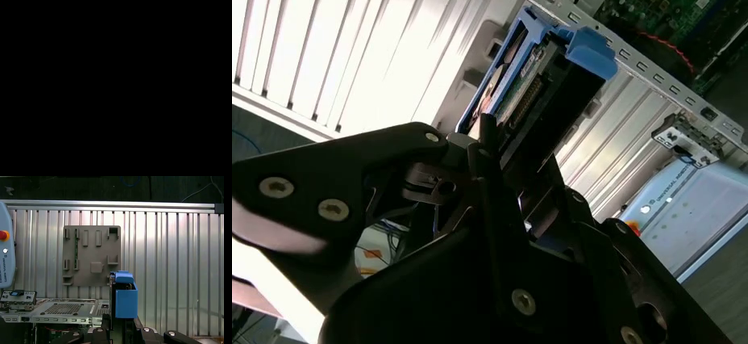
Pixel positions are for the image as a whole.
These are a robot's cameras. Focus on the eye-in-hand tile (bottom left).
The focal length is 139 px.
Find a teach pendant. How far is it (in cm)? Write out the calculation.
Position in the image: (6, 245)
Edge pixels: (7, 209), (7, 287)
Apparent size = 287 − 209 = 78 px
Physical size ≈ 26.3 cm
Distance from the camera = focal length × physical size / apparent size = 139 × 26.3 / 78 = 46.9 cm
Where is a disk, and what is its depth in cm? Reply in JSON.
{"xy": [124, 296], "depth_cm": 12.0}
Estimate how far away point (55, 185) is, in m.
1.32
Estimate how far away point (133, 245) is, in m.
0.51
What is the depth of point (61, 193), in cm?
132.2
